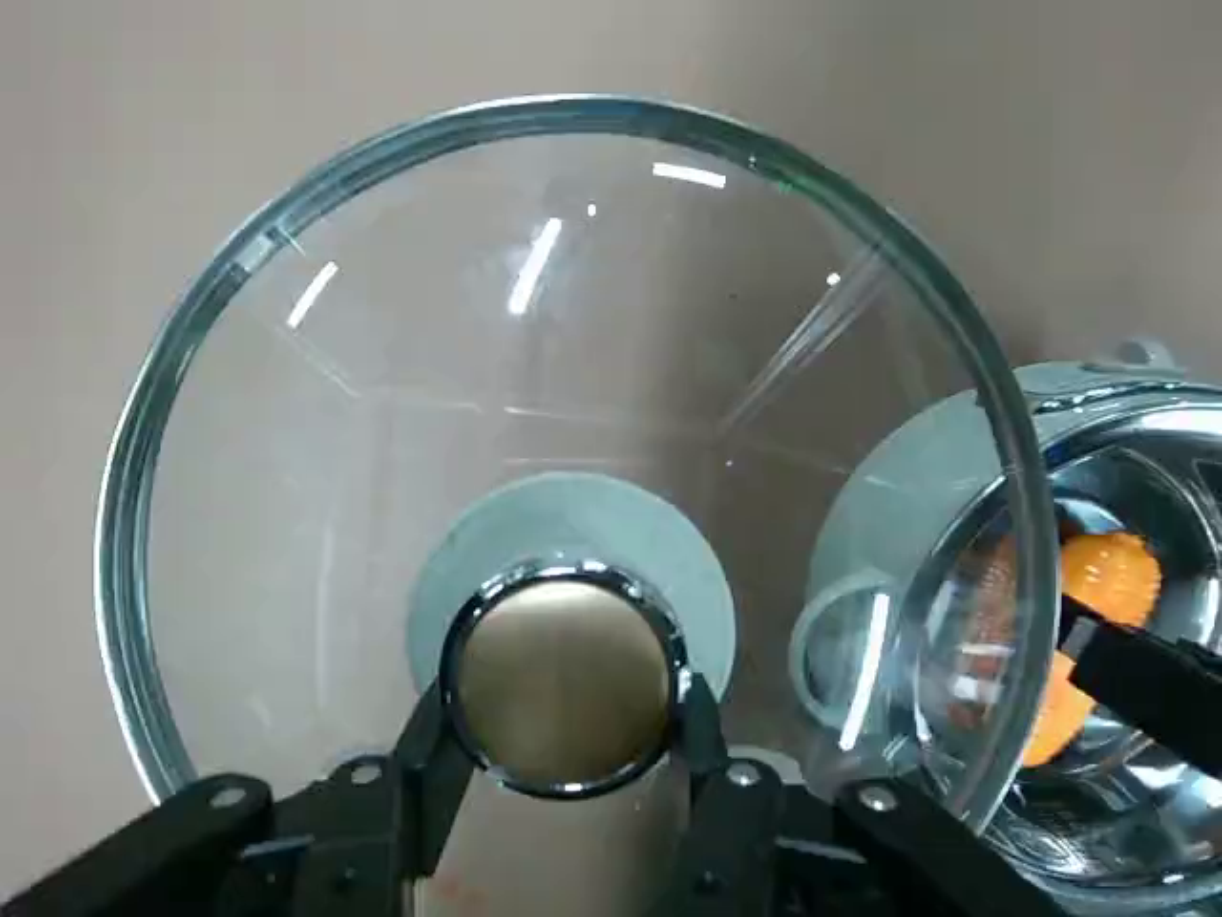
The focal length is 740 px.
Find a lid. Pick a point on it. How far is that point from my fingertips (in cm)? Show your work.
Where the fingertips would meet: at (575, 709), depth ≈ 15.6 cm
Lid: at (569, 335), depth ≈ 37.8 cm
Ahead = object depth − fingertip depth = 37.8 − 15.6 = 22.2 cm
Right of the fingertips ≈ -1.4 cm
Down from the fingertips ≈ -11.9 cm
Straight-line distance = √(ahead² + right² + down²) = √(22.2² + (-1.4)² + (-11.9)²) = 25.2 cm
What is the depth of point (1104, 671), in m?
0.296
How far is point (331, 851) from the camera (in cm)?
8.6
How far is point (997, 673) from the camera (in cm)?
19.5
